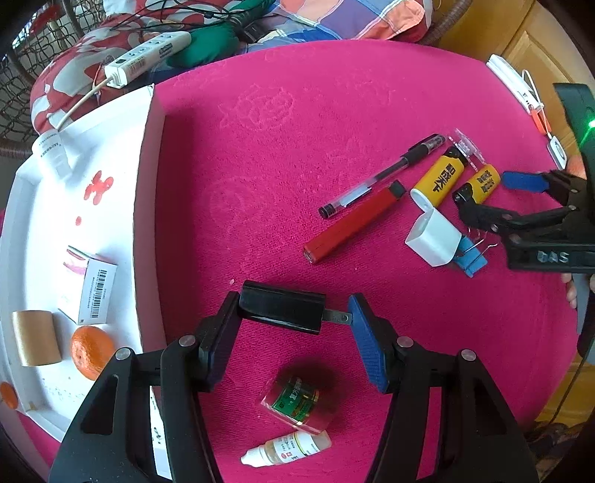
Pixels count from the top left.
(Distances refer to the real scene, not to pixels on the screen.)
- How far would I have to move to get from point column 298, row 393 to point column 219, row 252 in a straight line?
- 3.8 inches
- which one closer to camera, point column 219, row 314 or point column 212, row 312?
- point column 219, row 314
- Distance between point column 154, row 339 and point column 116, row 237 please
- 3.5 inches
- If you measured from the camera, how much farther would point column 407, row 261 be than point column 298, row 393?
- 1.6 inches
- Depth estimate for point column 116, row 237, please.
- 5.5 inches
